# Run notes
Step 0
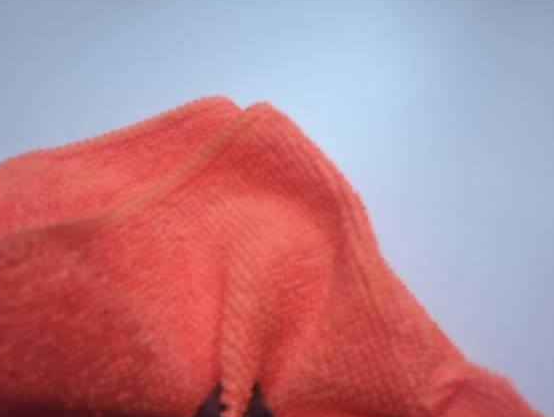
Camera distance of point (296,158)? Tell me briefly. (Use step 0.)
About 12.7 cm from the camera.
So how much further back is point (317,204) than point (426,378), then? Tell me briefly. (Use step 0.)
2.0 cm behind.
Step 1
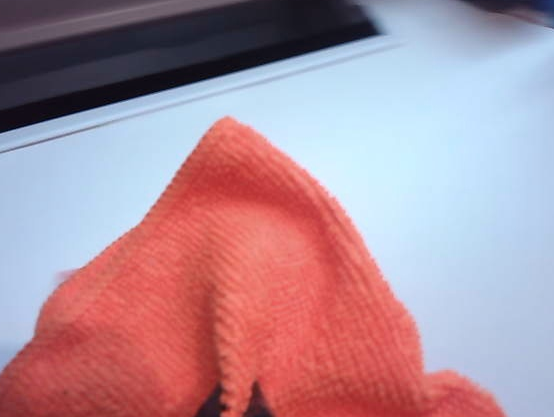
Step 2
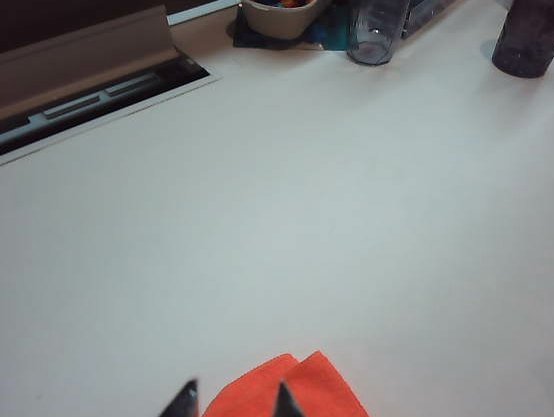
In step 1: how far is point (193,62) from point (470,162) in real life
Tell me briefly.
roughly 20.6 cm
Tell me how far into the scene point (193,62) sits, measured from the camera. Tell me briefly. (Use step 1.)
Roughly 32.1 cm.
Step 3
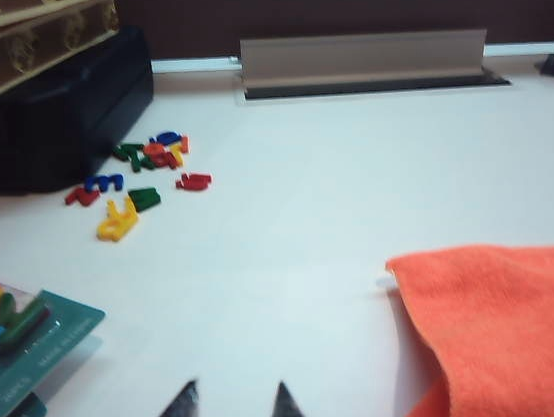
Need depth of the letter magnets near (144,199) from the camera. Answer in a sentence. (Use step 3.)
I'd say 39.2 cm.
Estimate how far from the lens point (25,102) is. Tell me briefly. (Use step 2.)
Roughly 54.5 cm.
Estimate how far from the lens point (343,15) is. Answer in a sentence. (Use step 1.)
I'd say 36.6 cm.
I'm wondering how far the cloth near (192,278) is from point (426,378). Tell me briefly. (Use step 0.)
Straight line: 6.2 cm.
